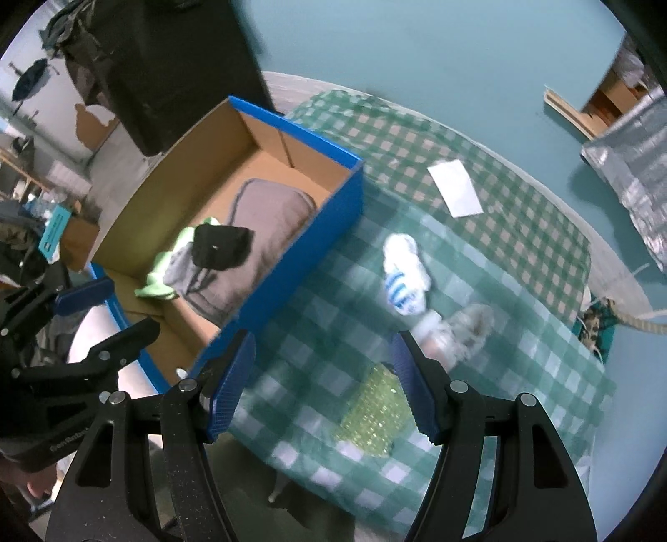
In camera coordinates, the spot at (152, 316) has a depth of 30cm.
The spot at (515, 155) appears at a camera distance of 57cm.
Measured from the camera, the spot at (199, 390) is 7cm away.
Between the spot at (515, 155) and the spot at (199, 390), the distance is 90cm.
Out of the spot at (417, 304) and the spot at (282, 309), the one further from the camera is the spot at (282, 309).
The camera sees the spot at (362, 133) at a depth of 76cm.
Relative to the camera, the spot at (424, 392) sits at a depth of 8cm.
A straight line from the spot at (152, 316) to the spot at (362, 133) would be 79cm long.
